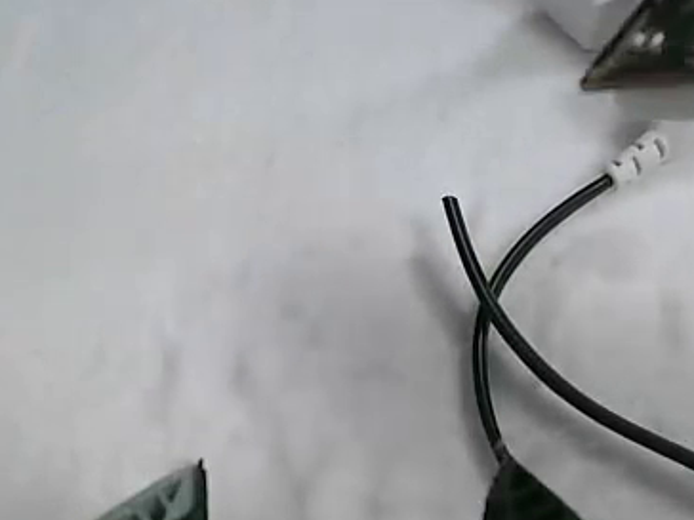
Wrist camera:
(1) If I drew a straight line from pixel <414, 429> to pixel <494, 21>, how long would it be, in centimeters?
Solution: I'd say 15.2cm.
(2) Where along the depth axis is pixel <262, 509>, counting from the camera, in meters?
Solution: Depth: 0.204m.
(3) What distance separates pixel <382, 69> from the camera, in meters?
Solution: 0.295m from the camera.
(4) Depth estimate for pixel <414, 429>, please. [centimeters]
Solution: It's roughly 21.2cm from the lens.
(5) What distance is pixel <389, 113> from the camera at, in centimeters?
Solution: Approximately 28.1cm.
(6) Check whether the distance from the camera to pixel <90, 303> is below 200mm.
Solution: no
